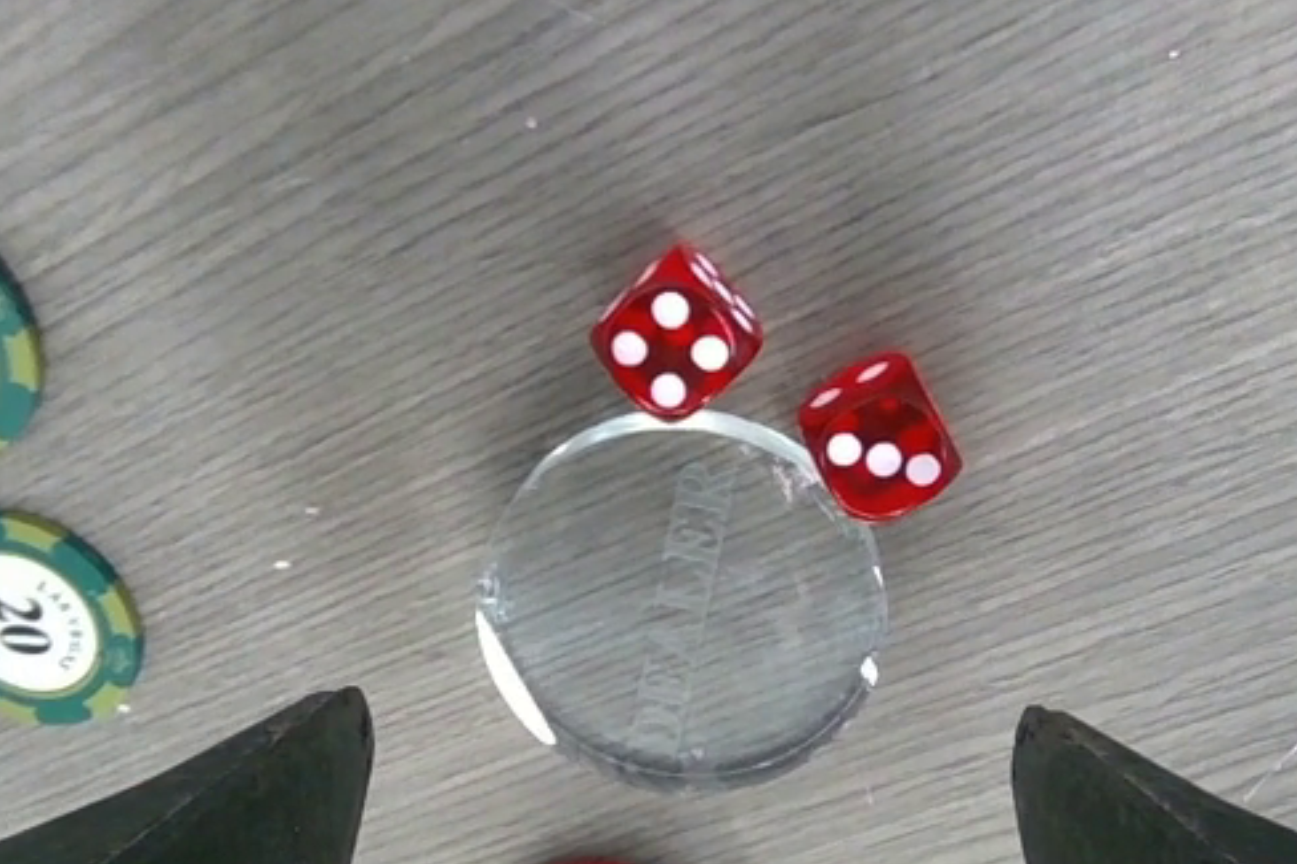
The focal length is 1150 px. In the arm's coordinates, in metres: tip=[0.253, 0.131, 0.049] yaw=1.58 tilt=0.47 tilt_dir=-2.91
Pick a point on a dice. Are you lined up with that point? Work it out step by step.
Dice: at (679, 328)
Going straight down, the gripper lands at: (712, 620)
Offset right in the picture ~ -0.003 m
Offset up in the picture ~ 0.048 m
Picture right, in the arm's axes = (cos(yaw), sin(yaw)) = (cos(1.58), sin(1.58)) = (-0.009, 1.000)
Picture up, in the arm's axes = (-sin(yaw), cos(yaw)) = (-1.000, -0.009)
Move = offset right * picture right + offset up * picture up = -0.003 * (-0.009, 1.000) + 0.048 * (-1.000, -0.009) = (-0.048, -0.003) m
New position = tip + move = (0.253, 0.131) + (-0.048, -0.003) = (0.205, 0.128) m
Length of the move = sqrt((-0.048)**2 + (-0.003)**2) = 0.048 m
Lined up (within 0.02 m)? 0.048 >= 0.02, so no
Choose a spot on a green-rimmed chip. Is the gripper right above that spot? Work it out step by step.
Green-rimmed chip: at (30, 628)
Going straight down, the gripper lands at: (712, 620)
Offset right in the picture ~ -0.115 m
Offset up in the picture ~ -0.007 m
Picture right, in the arm's axes = (cos(yaw), sin(yaw)) = (cos(1.58), sin(1.58)) = (-0.009, 1.000)
Picture up, in the arm's axes = (-sin(yaw), cos(yaw)) = (-1.000, -0.009)
Move = offset right * picture right + offset up * picture up = -0.115 * (-0.009, 1.000) + (-0.007) * (-1.000, -0.009) = (0.008, -0.115) m
New position = tip + move = (0.253, 0.131) + (0.008, -0.115) = (0.261, 0.016) m
Length of the move = sqrt(0.008**2 + (-0.115)**2) = 0.115 m
Lined up (within 0.02 m)? 0.115 >= 0.02, so no
